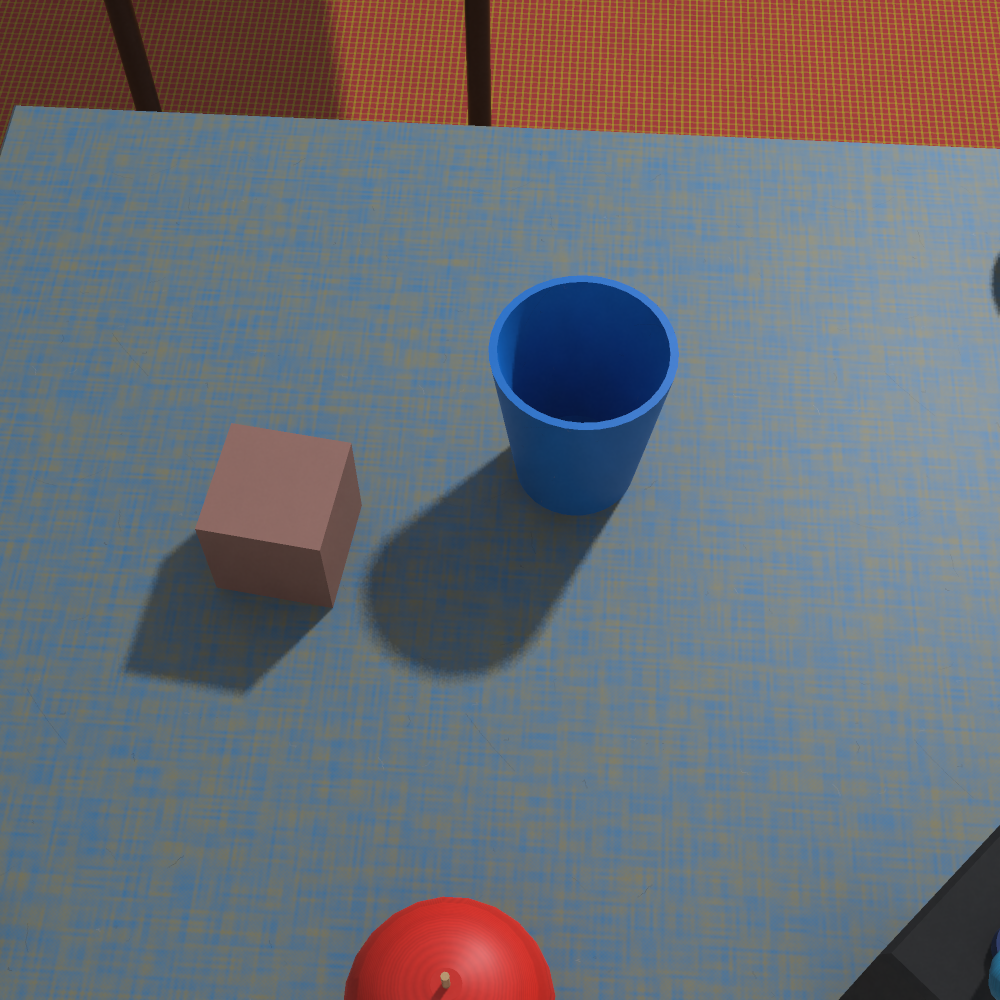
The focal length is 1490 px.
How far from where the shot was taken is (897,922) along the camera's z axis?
19.65 inches

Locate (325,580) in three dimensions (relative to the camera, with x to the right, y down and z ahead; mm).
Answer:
(-63, 29, 540)

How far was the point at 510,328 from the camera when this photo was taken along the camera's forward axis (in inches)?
21.18

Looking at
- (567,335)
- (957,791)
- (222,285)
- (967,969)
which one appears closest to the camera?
(967,969)

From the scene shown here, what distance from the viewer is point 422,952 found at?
1.434 ft

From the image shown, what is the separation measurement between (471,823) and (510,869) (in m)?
0.021

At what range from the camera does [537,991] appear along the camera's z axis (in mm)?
441

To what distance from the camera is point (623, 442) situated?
525mm

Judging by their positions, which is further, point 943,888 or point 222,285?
point 222,285

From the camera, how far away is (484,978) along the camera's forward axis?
1.421 ft

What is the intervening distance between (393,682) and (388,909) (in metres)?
0.083

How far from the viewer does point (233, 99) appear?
6.283 feet

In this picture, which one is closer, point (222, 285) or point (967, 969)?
point (967, 969)

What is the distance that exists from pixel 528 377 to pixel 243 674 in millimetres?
154

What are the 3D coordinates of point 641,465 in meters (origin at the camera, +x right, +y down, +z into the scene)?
(0.056, -0.014, 0.590)

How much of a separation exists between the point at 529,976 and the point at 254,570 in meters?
0.184

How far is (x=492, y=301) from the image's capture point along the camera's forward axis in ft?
2.074
